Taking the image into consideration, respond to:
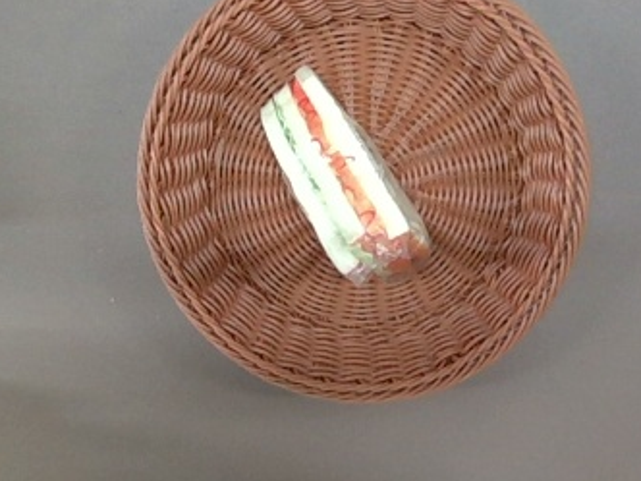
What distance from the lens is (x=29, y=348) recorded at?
23.20 inches

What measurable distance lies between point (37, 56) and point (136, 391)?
0.838 ft

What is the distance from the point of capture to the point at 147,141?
49.5 cm

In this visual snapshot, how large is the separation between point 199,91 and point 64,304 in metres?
0.20

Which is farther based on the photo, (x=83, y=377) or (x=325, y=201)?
(x=83, y=377)

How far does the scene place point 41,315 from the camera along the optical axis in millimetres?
583

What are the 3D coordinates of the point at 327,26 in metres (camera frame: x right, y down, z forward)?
(0.005, -0.141, 0.512)

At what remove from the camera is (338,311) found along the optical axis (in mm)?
549

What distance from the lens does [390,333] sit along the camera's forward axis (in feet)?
1.79

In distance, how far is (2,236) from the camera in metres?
0.57

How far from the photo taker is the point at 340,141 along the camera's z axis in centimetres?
45.8

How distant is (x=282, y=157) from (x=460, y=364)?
183 millimetres

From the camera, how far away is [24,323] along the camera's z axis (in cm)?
58.6

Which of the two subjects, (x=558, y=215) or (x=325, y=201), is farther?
(x=558, y=215)

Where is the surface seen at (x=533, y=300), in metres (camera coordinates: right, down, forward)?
(0.142, 0.040, 0.492)

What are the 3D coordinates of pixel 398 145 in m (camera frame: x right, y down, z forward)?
(0.054, -0.064, 0.516)

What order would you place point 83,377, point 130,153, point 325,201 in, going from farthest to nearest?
1. point 83,377
2. point 130,153
3. point 325,201

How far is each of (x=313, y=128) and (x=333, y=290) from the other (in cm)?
13.1

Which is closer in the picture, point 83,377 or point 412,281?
point 412,281

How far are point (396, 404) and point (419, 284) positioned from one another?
0.335 ft

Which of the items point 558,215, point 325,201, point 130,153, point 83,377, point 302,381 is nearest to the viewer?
point 325,201

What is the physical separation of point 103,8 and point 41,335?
24.7cm

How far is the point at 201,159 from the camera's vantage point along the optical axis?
530 millimetres
